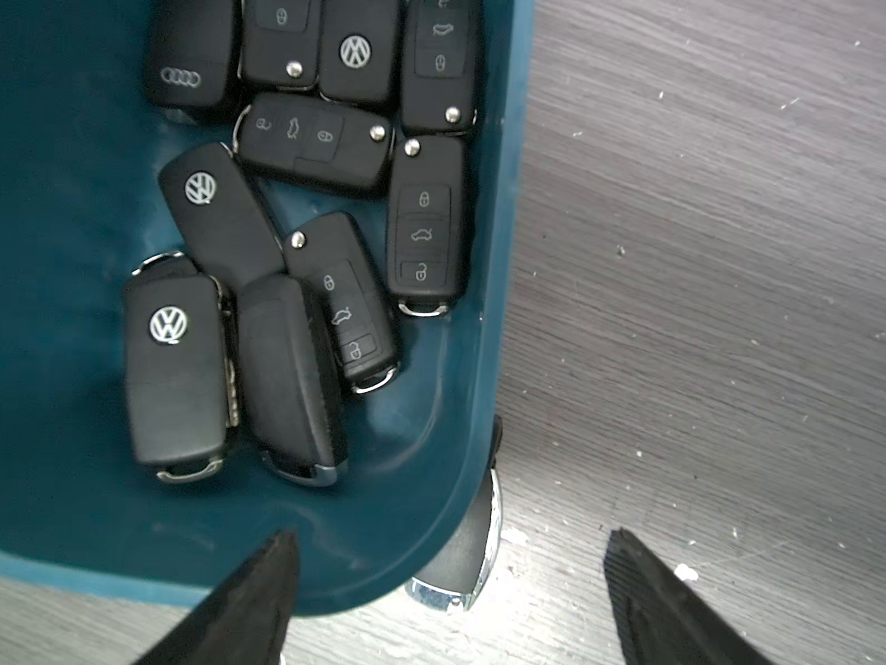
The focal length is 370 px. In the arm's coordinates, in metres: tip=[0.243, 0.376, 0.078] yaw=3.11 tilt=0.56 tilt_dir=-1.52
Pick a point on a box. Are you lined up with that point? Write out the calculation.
Box: at (34, 287)
Spot straight below the gripper: (475, 479)
Offset right in the image ≈ -0.140 m
Offset up in the image ≈ 0.066 m
Image right, in the arm's axes = (cos(yaw), sin(yaw)) = (cos(3.11), sin(3.11)) = (-1.000, 0.032)
Image up, in the arm's axes = (-sin(yaw), cos(yaw)) = (-0.032, -1.000)
Move = offset right · image right + offset up · image up = -0.140 · (-1.000, 0.032) + 0.066 · (-0.032, -1.000) = (0.138, -0.070) m
Goal = tip + move = (0.243, 0.376) + (0.138, -0.070) = (0.381, 0.306) m
Distance to move = √(0.138² + (-0.070)²) = 0.155 m
Lined up (within 0.02 m)? 0.155 ≥ 0.02, so no
